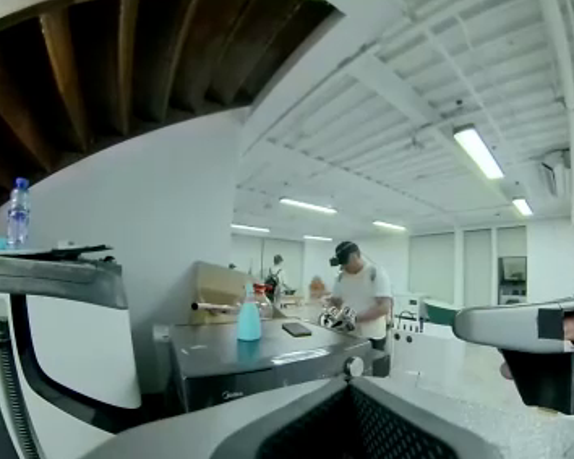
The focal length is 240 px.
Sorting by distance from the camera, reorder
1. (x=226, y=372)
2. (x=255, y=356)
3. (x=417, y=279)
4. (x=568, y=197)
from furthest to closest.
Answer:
1. (x=417, y=279)
2. (x=568, y=197)
3. (x=255, y=356)
4. (x=226, y=372)

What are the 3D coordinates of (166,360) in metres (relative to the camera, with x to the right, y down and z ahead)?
(-0.727, 0.729, 1.293)

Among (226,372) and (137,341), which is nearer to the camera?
(226,372)

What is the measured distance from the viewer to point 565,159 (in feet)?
5.373

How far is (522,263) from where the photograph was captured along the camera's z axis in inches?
136.86

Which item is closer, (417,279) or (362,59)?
(362,59)

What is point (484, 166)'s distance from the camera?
1.978 metres

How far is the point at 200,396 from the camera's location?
0.478m

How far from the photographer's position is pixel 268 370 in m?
0.560

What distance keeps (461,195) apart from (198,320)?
4260 millimetres

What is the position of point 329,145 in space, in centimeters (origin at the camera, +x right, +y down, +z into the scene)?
(49.5, -104.1, 292.0)

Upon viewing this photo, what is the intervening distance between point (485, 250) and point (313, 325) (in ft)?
17.010

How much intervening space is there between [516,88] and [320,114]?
1.793 m

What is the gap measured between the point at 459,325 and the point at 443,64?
209.6 cm

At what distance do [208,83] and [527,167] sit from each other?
12.144 feet

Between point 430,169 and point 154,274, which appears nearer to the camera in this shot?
point 154,274

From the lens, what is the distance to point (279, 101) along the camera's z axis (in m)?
1.882

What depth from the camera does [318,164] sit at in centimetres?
336.9

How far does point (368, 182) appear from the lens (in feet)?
12.310

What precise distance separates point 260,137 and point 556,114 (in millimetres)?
2891

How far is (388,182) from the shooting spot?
3.680 m

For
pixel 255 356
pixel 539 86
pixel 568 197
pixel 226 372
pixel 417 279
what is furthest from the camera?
pixel 417 279

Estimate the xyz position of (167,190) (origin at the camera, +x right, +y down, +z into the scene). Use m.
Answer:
(-0.900, -0.296, 1.847)
